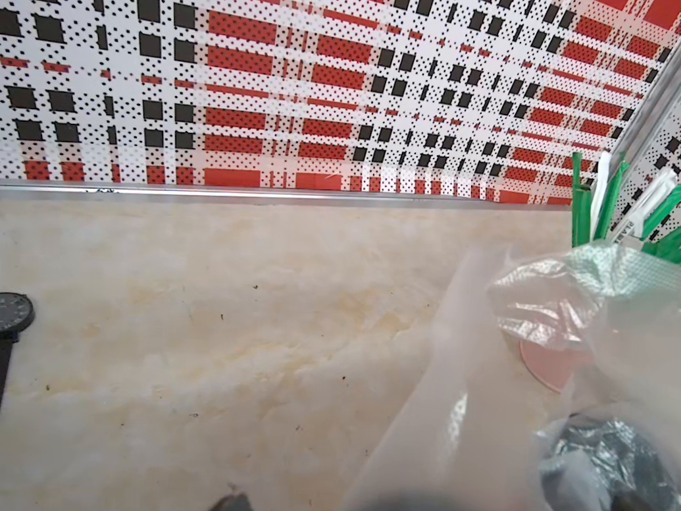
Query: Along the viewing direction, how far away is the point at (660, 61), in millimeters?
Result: 657
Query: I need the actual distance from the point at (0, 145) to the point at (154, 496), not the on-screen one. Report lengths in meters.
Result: 0.398
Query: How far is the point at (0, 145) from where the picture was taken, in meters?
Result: 0.535
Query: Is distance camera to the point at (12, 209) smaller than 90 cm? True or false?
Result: true
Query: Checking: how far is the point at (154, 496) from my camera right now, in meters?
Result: 0.320
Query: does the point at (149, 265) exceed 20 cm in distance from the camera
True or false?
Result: true
